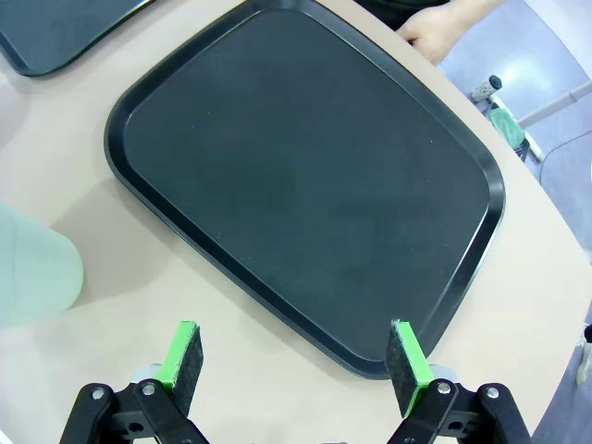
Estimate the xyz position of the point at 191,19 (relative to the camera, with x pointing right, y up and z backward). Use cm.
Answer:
(-11.0, 21.3, -28.1)

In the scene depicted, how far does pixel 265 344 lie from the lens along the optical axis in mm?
250

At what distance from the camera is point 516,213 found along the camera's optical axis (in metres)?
0.331

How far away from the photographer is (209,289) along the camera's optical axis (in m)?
0.248

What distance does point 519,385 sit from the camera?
0.298m

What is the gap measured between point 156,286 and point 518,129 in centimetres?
174.5

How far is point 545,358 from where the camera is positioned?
1.024 feet

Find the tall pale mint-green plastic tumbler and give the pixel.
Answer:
(32,268)

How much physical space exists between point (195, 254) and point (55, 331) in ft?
0.462

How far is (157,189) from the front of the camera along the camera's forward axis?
0.248 meters

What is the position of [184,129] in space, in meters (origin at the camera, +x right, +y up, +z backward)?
(-0.096, 0.084, -0.260)

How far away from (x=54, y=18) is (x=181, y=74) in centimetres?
19.7

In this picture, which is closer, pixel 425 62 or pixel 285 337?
pixel 285 337

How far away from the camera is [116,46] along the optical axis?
0.260 meters

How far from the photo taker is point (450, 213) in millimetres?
303

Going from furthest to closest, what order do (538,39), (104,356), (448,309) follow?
(538,39)
(448,309)
(104,356)

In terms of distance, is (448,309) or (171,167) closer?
(171,167)

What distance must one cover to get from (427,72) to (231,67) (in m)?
0.219
